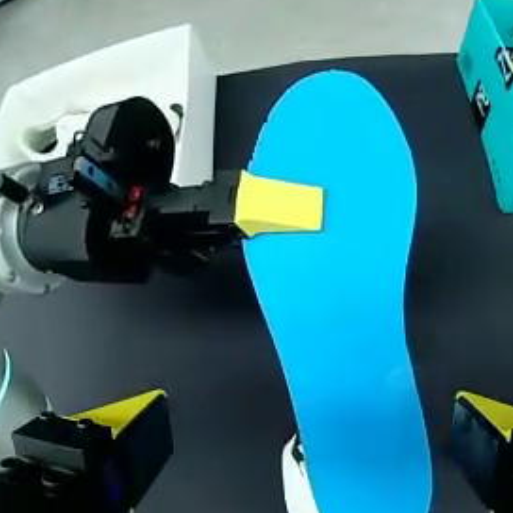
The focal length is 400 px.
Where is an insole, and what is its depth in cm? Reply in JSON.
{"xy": [342, 319], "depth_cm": 17.8}
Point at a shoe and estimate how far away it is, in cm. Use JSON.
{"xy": [298, 496], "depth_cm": 40.4}
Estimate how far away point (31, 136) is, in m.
0.511
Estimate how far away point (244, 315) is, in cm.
51.6
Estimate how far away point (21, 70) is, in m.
1.776
